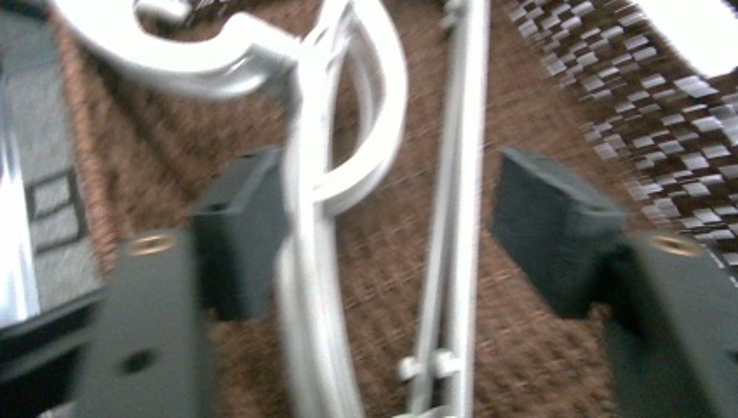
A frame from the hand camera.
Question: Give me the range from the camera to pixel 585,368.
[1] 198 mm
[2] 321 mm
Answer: [1] 198 mm

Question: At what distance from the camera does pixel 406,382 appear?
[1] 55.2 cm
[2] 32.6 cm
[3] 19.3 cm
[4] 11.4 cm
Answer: [3] 19.3 cm

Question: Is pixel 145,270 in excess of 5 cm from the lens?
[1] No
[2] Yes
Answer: [2] Yes

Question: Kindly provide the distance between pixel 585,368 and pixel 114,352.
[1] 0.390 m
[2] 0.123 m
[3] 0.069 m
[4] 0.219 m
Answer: [4] 0.219 m

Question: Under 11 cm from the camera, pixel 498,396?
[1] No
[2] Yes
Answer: [1] No

